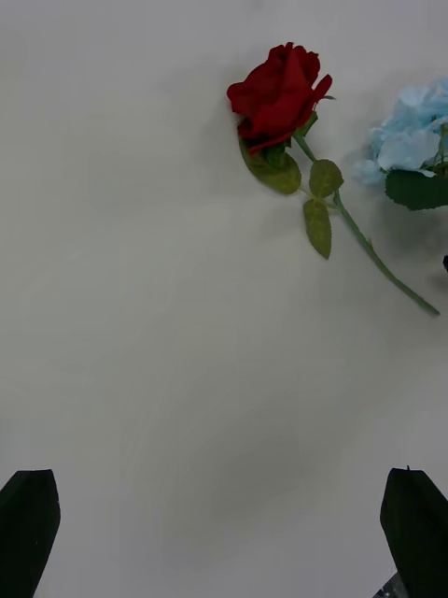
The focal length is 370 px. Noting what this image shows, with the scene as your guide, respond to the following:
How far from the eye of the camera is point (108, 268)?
0.311 meters

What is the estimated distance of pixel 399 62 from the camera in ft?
1.343

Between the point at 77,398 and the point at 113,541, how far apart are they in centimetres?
12.3

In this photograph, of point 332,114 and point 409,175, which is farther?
point 332,114

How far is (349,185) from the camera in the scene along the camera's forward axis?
1.251 feet

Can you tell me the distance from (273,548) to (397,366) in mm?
216

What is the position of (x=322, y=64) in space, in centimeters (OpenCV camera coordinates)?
(10.6, -24.7, 38.1)

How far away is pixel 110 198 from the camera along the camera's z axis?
1.033 feet

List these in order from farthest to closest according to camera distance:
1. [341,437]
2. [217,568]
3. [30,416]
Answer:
[341,437] > [217,568] > [30,416]

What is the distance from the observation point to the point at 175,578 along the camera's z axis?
312 millimetres

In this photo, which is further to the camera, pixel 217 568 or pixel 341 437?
pixel 341 437

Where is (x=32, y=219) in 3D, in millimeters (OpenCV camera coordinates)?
(-155, -66, 297)

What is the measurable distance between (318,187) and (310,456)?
257 mm

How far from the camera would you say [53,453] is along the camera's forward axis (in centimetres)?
29.1

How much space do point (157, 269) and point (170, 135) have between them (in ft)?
0.409

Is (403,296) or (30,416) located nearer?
(30,416)

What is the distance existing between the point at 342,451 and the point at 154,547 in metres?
0.194

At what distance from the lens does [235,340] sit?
338mm

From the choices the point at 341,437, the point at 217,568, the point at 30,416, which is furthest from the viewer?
the point at 341,437

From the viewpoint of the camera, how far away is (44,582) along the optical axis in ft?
0.935

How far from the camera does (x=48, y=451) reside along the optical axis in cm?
29.0

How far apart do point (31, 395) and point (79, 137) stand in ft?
0.716

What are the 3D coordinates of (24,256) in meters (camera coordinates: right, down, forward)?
(-0.159, -0.035, 0.294)
